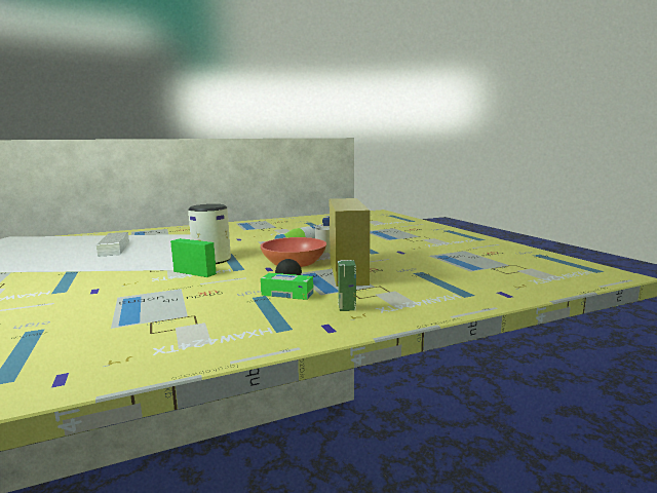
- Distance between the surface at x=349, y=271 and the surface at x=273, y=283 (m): 0.131 m
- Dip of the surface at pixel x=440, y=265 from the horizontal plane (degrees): 0°
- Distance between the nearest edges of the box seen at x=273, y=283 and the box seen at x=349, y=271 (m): 0.049 m
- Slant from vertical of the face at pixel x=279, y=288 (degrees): 0°
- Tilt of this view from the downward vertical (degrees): 77°
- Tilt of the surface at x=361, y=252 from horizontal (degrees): 90°
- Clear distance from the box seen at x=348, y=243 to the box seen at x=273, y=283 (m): 0.047 m
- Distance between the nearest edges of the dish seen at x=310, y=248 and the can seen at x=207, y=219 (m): 0.066 m
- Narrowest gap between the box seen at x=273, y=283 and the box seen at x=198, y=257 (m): 0.135 m
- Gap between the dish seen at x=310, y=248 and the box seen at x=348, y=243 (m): 0.006 m
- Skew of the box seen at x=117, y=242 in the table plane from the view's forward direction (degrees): 17°
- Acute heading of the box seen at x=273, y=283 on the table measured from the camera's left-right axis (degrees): 17°
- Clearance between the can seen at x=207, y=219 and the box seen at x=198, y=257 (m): 0.033 m
